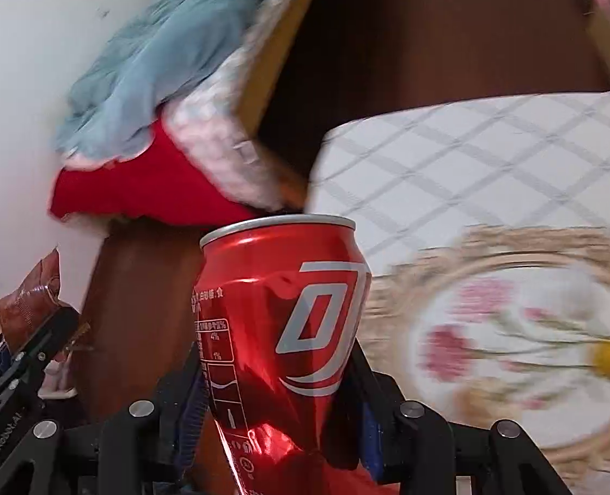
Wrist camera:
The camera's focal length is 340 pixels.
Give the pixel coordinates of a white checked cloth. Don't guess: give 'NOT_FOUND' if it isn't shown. [469, 149]
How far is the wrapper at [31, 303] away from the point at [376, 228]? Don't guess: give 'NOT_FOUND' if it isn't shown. 0.302 m
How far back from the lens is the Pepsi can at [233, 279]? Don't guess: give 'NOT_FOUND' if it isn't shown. NOT_FOUND
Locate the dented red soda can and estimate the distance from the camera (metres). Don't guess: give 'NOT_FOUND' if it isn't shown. [288, 378], 0.085 m
